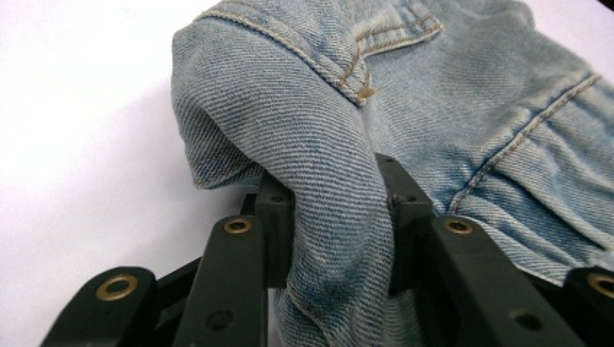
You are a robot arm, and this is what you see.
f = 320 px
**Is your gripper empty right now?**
No, it's holding fabric.

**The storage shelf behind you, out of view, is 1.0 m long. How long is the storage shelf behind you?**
1.0 m

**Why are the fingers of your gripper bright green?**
The gripper's fingers are actually black, not bright green.

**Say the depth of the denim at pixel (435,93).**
In this image, the depth of the denim at pixel (435,93) is roughly 165 mm.

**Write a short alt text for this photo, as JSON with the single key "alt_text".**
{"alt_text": "Black gripper fingers holding a fold of light blue denim above a pale surface"}

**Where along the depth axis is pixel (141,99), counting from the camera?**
The picture puts pixel (141,99) at a depth of 139 mm.

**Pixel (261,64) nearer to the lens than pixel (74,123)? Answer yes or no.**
Yes.

